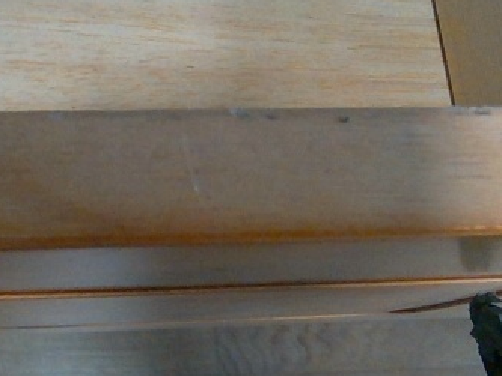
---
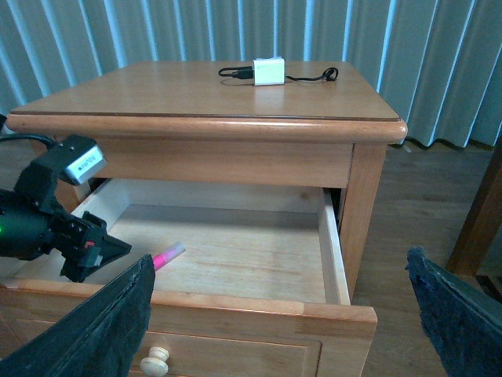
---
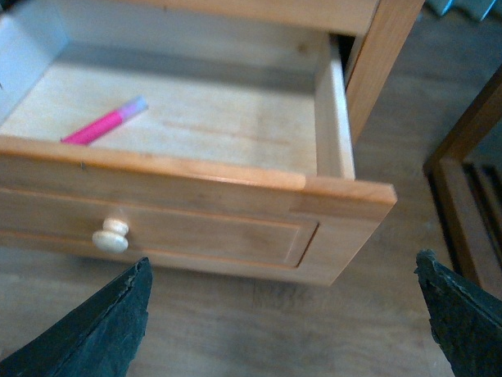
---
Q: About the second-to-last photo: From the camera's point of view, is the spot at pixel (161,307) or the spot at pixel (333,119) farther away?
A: the spot at pixel (333,119)
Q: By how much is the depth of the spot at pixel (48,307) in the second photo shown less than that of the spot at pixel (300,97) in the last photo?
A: 13.9 cm
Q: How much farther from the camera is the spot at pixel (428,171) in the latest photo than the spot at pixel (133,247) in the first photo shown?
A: 67.8 cm
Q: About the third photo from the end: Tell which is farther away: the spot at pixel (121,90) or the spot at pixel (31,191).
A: the spot at pixel (121,90)
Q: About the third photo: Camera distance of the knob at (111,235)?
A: 22.8 cm
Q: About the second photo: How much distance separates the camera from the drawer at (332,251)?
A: 35.3 cm
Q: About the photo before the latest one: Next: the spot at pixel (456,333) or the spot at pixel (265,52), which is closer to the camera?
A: the spot at pixel (456,333)
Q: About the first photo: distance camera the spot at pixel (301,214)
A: 6.9 cm
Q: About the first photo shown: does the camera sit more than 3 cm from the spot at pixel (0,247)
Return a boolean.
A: true
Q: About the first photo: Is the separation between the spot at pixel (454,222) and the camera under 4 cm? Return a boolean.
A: false
